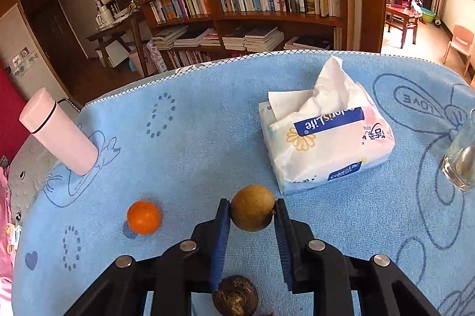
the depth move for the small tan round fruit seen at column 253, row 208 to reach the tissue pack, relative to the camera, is farther
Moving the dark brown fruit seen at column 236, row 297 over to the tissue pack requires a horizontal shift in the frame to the right.
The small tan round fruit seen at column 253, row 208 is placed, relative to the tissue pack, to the left in this shot.
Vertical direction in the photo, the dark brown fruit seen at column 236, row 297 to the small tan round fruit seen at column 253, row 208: up.
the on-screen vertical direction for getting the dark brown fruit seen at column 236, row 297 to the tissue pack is up
